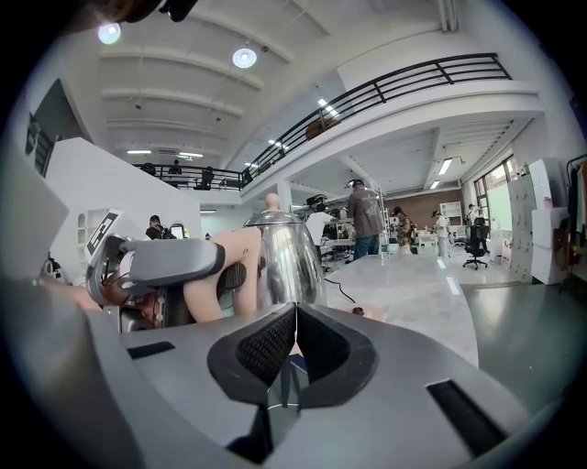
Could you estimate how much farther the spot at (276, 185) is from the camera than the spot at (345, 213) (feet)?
4.2 ft
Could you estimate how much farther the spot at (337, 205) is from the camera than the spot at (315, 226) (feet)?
2.3 ft
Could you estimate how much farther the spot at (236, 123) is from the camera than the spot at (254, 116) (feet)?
2.5 ft
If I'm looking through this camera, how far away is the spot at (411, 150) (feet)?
7.5 ft
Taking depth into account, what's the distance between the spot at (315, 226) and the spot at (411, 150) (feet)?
9.4 ft
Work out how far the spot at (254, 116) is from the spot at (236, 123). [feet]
4.7 ft
